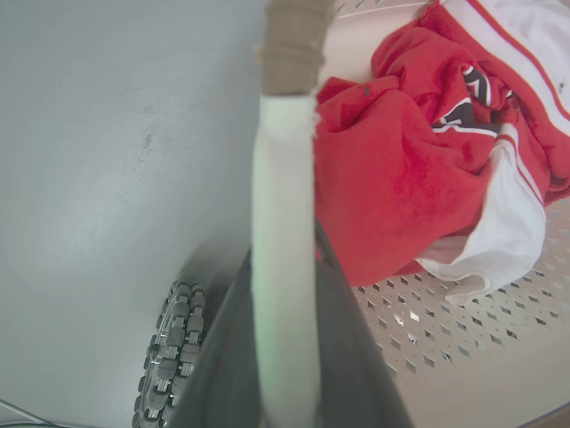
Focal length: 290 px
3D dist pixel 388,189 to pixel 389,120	36 millimetres.
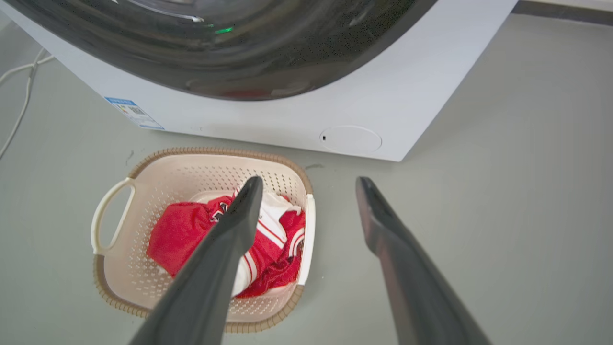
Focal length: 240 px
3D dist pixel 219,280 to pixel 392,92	318 millimetres.
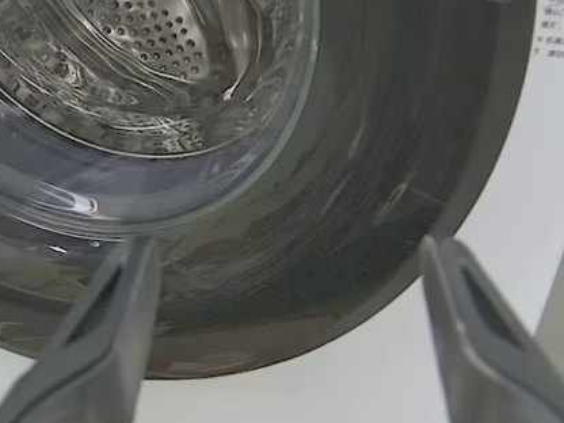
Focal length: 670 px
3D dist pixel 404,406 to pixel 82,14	357 millimetres.
